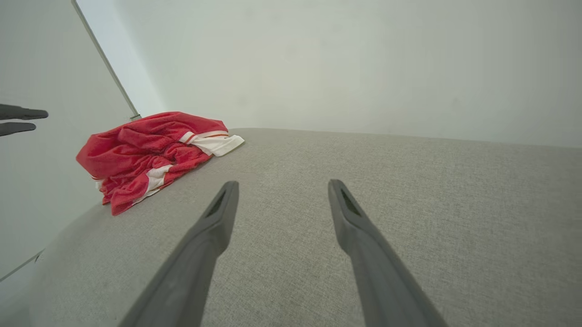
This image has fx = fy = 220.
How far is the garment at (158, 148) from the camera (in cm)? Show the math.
Physical size ≈ 11.4 cm
Opposite edges: (142, 118), (176, 179)
Apparent size = √((176 − 142)² + (179 − 118)²) = 70 px
Depth = focal length × physical size / apparent size = 220 × 11.4 / 70 = 35.8 cm
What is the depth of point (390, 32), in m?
0.429
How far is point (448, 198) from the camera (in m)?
0.212
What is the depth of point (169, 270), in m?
0.062
